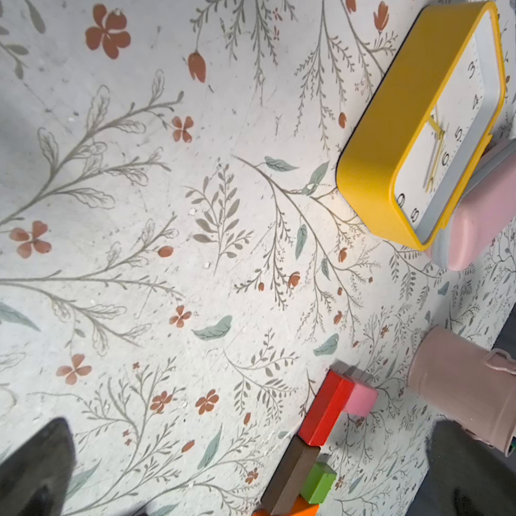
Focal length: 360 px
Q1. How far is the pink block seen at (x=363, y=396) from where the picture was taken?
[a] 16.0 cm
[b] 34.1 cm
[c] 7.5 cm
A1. b

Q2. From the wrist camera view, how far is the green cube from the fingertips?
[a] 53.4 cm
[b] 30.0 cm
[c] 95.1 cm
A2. b

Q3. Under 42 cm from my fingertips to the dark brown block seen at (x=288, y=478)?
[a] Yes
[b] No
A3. a

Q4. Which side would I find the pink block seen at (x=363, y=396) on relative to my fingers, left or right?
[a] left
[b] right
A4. b

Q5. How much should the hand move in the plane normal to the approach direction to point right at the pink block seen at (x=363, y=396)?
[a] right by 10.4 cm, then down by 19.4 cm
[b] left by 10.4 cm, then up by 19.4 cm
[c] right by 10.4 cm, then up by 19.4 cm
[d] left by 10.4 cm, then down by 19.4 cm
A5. a

